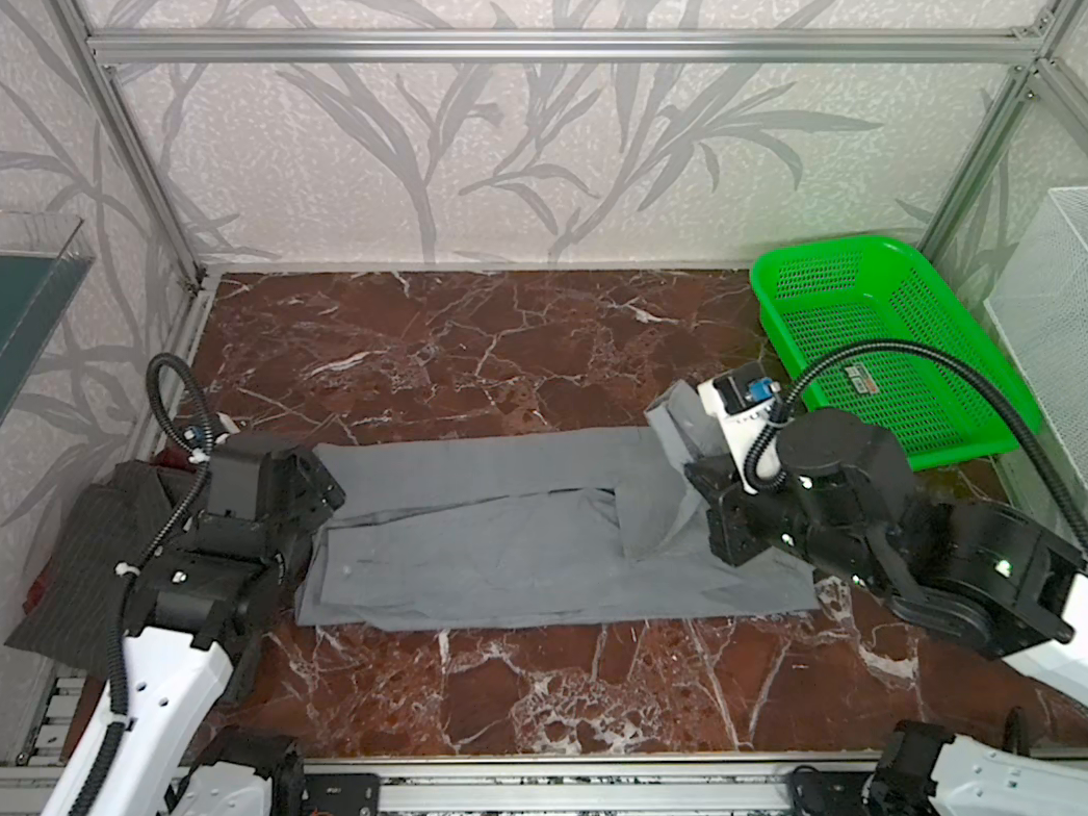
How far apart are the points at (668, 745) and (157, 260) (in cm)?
99.8
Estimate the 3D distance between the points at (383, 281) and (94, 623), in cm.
62.1
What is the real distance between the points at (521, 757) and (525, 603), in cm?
16.7
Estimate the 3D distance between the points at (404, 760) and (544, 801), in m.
0.152
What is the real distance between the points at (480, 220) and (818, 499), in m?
0.835
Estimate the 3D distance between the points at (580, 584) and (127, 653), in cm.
52.9
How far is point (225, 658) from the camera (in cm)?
52.0
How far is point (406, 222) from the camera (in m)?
1.231
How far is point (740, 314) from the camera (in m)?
1.191
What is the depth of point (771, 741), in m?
0.806
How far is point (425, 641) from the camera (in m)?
0.873
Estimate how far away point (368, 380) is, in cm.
111.3
